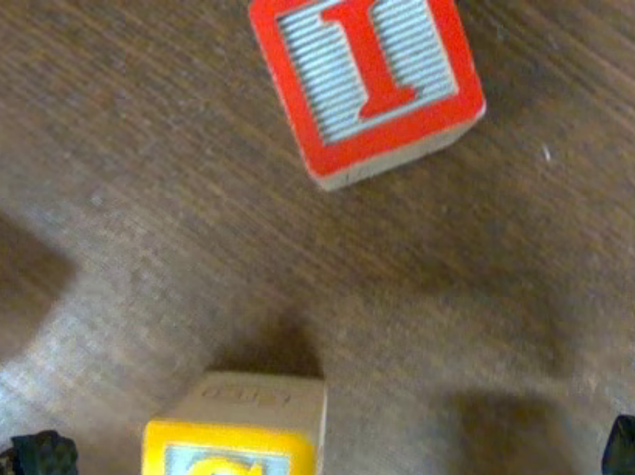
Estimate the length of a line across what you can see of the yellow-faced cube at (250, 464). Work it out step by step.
Physical size ≈ 3.1 cm
Edges: (144, 464), (319, 464)
Size in the image = 319 - 144 = 175 px
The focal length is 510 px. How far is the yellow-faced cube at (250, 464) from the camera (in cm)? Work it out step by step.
Depth = focal length · physical size / size in the image = 510 · 3.1 / 175 = 9.0 cm
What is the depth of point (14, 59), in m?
0.12
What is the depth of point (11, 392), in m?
0.12
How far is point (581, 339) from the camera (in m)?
0.11
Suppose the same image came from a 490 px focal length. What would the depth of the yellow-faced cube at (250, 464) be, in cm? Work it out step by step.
Depth = focal length · physical size / size in the image = 490 · 3.1 / 175 = 8.7 cm
